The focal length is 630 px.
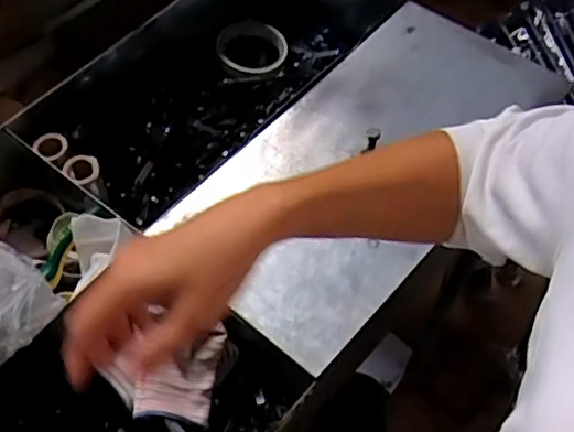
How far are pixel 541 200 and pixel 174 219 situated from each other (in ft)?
1.06

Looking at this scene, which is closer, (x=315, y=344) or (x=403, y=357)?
(x=315, y=344)

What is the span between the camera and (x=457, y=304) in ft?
4.43

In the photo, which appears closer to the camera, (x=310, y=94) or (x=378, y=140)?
(x=378, y=140)

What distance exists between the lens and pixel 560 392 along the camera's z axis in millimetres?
271

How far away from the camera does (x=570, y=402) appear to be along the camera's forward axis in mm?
263

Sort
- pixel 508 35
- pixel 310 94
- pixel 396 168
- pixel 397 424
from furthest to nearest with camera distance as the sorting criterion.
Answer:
pixel 397 424
pixel 508 35
pixel 310 94
pixel 396 168

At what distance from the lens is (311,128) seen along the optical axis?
0.64 m

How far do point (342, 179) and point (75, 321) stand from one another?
0.554 feet

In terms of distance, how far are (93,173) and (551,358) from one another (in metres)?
0.47

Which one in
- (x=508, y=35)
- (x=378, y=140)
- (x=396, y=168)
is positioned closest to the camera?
(x=396, y=168)

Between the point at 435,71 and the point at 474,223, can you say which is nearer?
the point at 474,223

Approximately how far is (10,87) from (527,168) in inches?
69.69

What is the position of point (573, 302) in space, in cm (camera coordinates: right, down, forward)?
(12.9, 4.0, 29.0)

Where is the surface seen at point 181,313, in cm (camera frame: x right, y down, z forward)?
(-5.5, 5.1, 32.1)

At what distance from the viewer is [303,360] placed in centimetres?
49.2

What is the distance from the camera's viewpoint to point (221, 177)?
589 mm

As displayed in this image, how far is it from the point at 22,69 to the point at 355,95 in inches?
58.71

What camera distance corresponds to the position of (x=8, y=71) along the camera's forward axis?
5.863 feet

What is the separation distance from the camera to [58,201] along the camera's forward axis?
690 mm

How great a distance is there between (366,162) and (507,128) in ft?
0.30

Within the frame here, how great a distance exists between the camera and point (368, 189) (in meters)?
0.37

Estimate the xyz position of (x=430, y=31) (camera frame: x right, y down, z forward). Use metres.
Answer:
(0.154, -0.198, 0.705)
